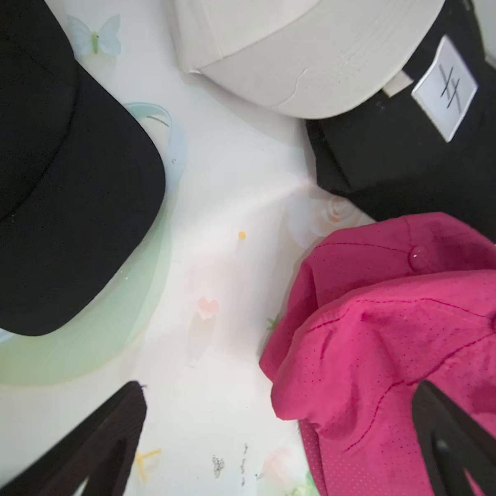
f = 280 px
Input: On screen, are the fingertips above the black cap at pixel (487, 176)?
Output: No.
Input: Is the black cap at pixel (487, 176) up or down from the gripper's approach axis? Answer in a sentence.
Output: In the gripper's own frame, pointing straight at the black cap at pixel (487, 176) requires the gripper to move up.
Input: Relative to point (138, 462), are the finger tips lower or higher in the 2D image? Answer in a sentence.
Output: The finger tips are higher in the 2D image.
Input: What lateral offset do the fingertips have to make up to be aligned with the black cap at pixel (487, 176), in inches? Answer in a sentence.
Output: The horizontal offset in the image from the tool tip to the black cap at pixel (487, 176) is 6.6 in right.
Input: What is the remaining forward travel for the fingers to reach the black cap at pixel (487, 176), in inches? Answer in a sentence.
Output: Only counting the approach direction, the black cap at pixel (487, 176) is forward of the fingertip plane by 6.3 in.
